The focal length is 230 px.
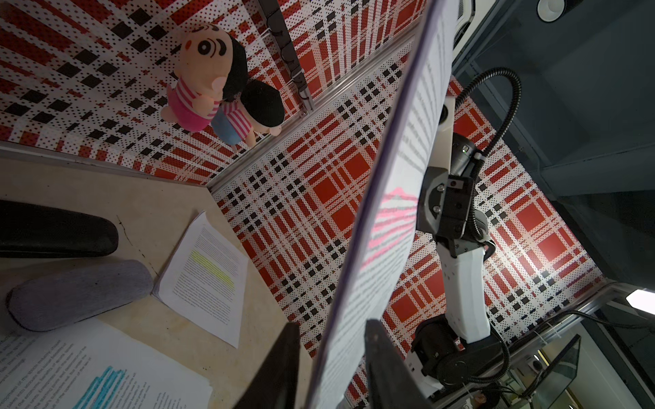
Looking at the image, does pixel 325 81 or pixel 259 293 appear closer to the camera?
pixel 259 293

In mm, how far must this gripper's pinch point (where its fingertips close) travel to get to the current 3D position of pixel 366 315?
26

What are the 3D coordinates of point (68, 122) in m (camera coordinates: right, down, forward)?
(-0.480, -0.136, 0.418)

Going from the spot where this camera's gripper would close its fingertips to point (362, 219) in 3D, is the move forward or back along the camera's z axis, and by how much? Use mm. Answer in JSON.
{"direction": "back", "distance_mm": 19}

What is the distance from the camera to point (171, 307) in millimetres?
424

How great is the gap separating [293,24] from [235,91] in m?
0.219

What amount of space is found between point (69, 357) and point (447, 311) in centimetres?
55.2

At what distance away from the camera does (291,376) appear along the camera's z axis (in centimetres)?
7.5

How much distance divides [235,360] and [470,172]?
55.2cm

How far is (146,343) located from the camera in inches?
13.92

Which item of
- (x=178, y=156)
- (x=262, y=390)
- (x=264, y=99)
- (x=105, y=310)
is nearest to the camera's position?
(x=262, y=390)

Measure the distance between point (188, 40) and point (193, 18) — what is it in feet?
0.166

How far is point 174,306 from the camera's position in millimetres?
429

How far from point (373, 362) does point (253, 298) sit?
26.26 inches

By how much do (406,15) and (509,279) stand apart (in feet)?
2.898

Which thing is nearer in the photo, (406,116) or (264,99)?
(406,116)

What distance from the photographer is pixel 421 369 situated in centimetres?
42.8

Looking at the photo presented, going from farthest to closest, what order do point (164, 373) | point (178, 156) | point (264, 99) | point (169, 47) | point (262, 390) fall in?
point (178, 156) > point (264, 99) > point (169, 47) > point (164, 373) > point (262, 390)

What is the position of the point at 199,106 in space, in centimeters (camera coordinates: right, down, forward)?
(-23.3, -15.9, 40.4)

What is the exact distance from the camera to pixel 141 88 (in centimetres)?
44.0

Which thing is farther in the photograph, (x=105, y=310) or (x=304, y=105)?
(x=304, y=105)

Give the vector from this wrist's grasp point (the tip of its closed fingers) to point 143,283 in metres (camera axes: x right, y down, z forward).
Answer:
(-0.304, 0.072, 0.275)

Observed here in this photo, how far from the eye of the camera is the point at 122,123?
481 mm

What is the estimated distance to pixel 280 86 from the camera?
0.658 meters

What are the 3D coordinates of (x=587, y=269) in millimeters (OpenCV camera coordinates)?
(844, 207, 753)

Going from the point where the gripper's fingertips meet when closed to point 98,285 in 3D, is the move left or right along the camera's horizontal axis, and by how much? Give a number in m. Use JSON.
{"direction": "left", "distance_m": 0.312}

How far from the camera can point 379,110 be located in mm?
836
